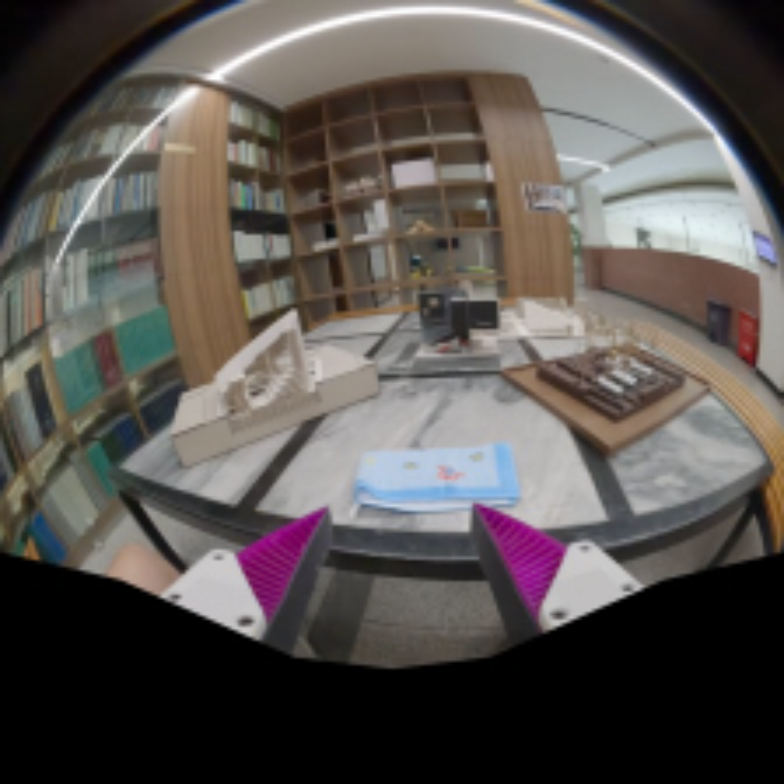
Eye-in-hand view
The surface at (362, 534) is 0cm above the table.
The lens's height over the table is 33cm.
